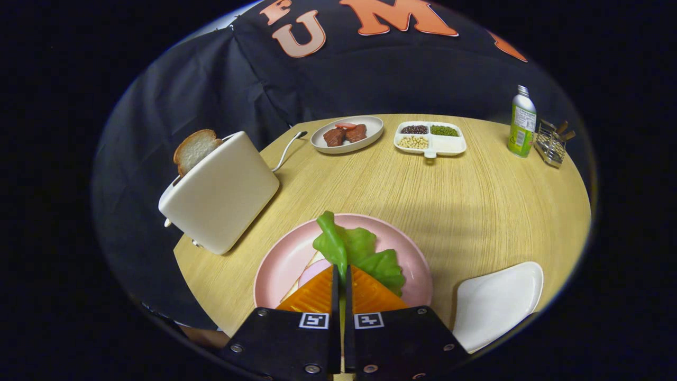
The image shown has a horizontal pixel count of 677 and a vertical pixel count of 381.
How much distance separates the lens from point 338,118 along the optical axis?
0.625 metres

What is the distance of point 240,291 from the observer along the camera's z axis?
8.37 inches

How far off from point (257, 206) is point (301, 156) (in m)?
0.215

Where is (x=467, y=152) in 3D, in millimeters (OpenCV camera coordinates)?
(249, -103, 273)

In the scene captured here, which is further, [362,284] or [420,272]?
[420,272]

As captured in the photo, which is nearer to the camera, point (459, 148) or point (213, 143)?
point (213, 143)

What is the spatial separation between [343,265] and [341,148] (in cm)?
30.7

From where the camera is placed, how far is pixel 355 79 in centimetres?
54.4

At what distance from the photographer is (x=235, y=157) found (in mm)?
245

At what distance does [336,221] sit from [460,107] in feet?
2.000

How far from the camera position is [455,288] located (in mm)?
138

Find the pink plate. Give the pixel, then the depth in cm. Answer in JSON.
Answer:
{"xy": [275, 264], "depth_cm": 20.5}

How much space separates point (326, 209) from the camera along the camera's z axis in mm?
292

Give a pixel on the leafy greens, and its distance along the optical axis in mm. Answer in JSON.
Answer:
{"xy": [359, 251], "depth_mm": 157}

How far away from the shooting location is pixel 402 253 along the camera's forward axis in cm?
17.2

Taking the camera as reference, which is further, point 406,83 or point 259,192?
point 406,83

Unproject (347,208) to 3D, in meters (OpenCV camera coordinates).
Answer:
(0.007, 0.021, 0.277)

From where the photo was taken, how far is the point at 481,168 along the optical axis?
235 mm

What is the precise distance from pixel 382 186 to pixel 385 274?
0.593ft
